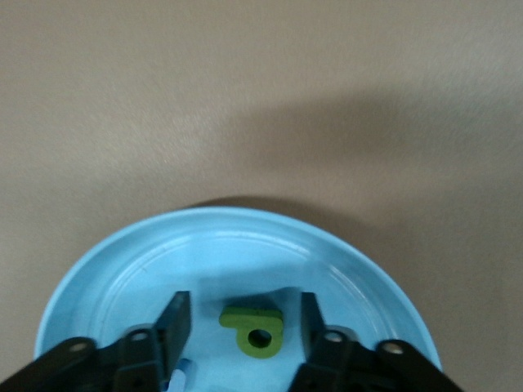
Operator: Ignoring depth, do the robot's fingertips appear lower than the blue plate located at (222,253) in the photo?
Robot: Yes.
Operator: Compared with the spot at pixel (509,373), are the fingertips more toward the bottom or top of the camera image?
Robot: The fingertips are closer to the top edge than the spot at pixel (509,373).
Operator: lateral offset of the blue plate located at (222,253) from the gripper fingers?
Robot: For the blue plate located at (222,253): 11 millimeters left.
